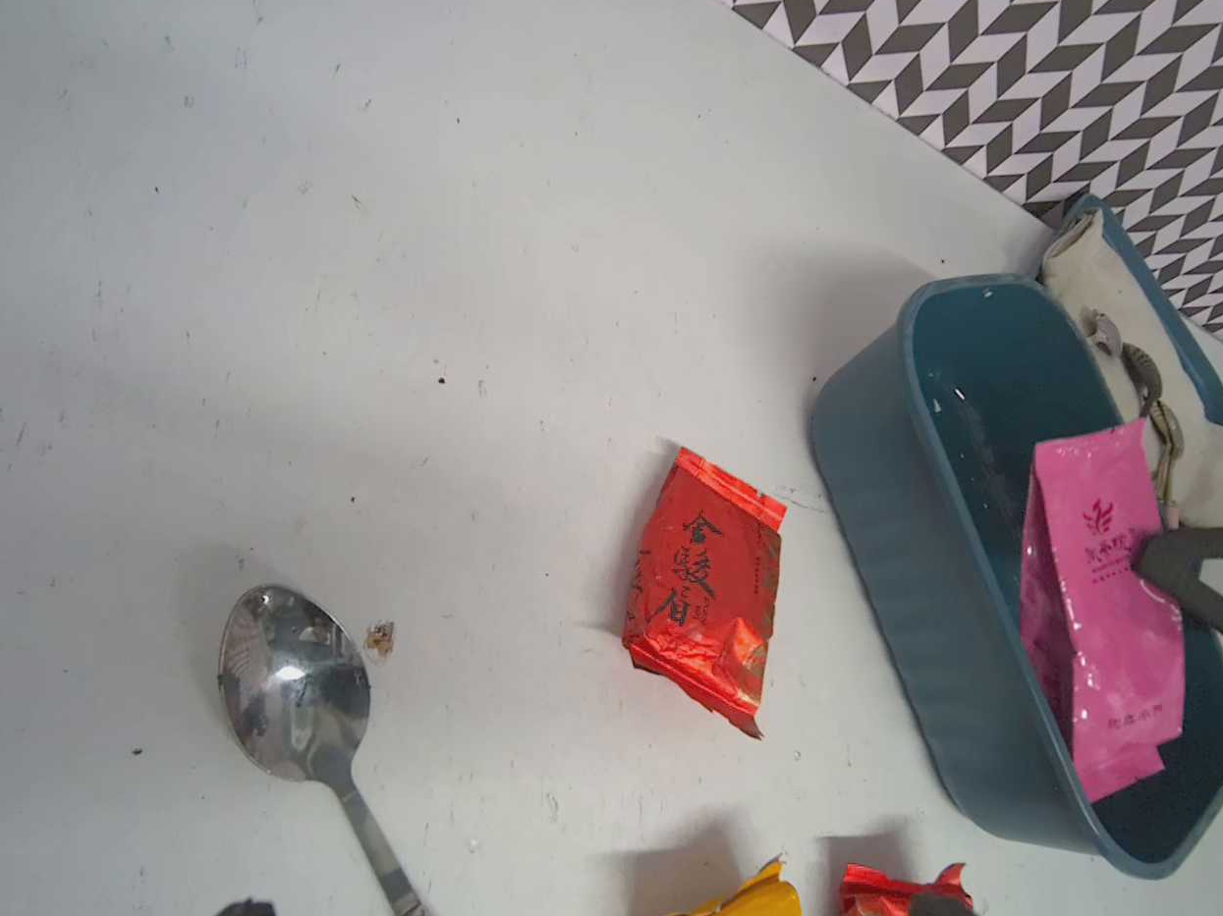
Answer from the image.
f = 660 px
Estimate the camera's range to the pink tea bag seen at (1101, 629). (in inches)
10
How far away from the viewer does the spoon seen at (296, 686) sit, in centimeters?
17
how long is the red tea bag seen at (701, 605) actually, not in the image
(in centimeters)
8
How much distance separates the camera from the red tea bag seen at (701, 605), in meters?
0.23
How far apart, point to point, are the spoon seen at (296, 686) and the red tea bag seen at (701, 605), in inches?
5
